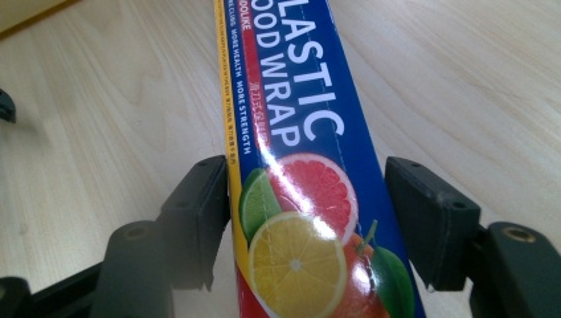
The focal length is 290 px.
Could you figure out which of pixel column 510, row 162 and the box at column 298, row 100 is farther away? Pixel column 510, row 162.
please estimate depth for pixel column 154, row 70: 19.2 centimeters.
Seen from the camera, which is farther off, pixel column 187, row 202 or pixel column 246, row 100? Pixel column 246, row 100.
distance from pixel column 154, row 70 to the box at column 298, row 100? 13.6 centimeters.
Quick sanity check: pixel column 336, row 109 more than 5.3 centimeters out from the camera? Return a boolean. True
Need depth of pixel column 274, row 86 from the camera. 10.1 centimeters.
